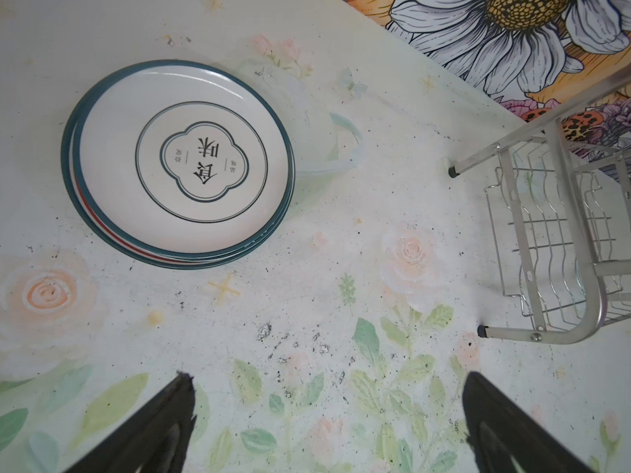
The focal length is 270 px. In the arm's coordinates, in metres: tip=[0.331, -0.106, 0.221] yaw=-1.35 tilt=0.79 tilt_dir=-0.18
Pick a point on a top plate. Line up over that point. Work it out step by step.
Top plate: at (182, 158)
Where the gripper would land: (253, 337)
Offset right in the image ~ -0.079 m
Offset up in the image ~ 0.154 m
Image right, in the arm's axes = (cos(yaw), sin(yaw)) = (cos(-1.35), sin(-1.35)) = (0.219, -0.976)
Image up, in the arm's axes = (-sin(yaw), cos(yaw)) = (0.976, 0.219)
Move = offset right * image right + offset up * image up = -0.079 * (0.219, -0.976) + 0.154 * (0.976, 0.219) = (0.133, 0.111) m
New position = tip + move = (0.331, -0.106) + (0.133, 0.111) = (0.464, 0.005) m
Length of the move = sqrt(0.133**2 + 0.111**2) = 0.173 m
Lined up already (within 0.02 m)? 0.173 >= 0.02, so no
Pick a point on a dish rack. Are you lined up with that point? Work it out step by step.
Dish rack: at (585, 281)
Where the gripper would land: (253, 337)
Offset right in the image ~ 0.302 m
Offset up in the image ~ 0.049 m
Image right, in the arm's axes = (cos(yaw), sin(yaw)) = (cos(-1.35), sin(-1.35)) = (0.219, -0.976)
Image up, in the arm's axes = (-sin(yaw), cos(yaw)) = (0.976, 0.219)
Move = offset right * image right + offset up * image up = 0.302 * (0.219, -0.976) + 0.049 * (0.976, 0.219) = (0.114, -0.284) m
New position = tip + move = (0.331, -0.106) + (0.114, -0.284) = (0.445, -0.390) m
Length of the move = sqrt(0.114**2 + (-0.284)**2) = 0.306 m
Lined up (within 0.02 m)? 0.306 >= 0.02, so no
